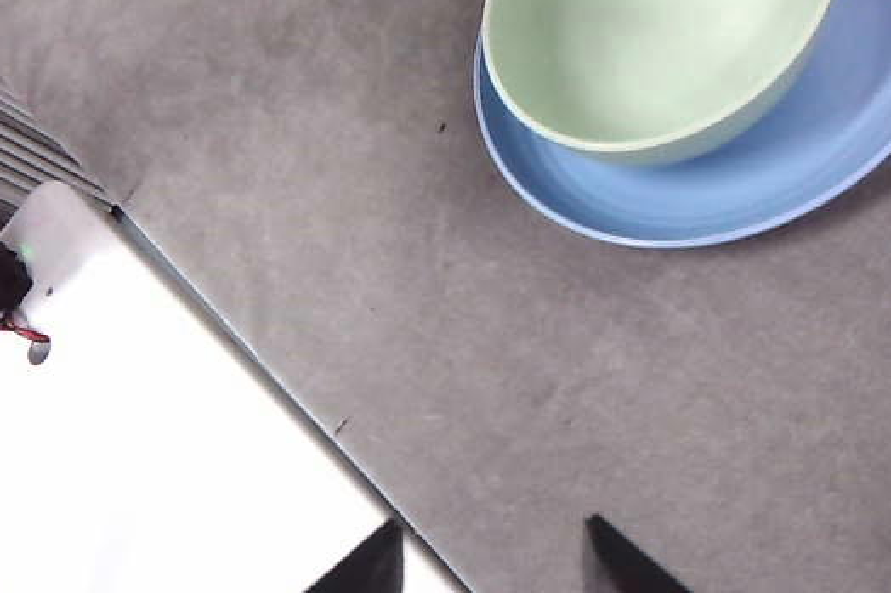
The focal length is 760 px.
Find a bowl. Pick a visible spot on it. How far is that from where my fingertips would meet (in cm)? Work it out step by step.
Where the fingertips would meet: at (495, 543), depth ~ 12.3 cm
Bowl: at (629, 56), depth ~ 35.3 cm
Forward = object depth - fingertip depth = 35.3 - 12.3 = 23.0 cm
Right of the fingertips ~ 6.3 cm
Down from the fingertips ~ -16.9 cm
Distance = sqrt(forward**2 + right**2 + down**2) = sqrt(23.0**2 + 6.3**2 + (-16.9)**2) = 29.2 cm
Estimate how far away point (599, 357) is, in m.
0.328
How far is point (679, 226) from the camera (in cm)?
32.1
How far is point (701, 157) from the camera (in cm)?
32.8
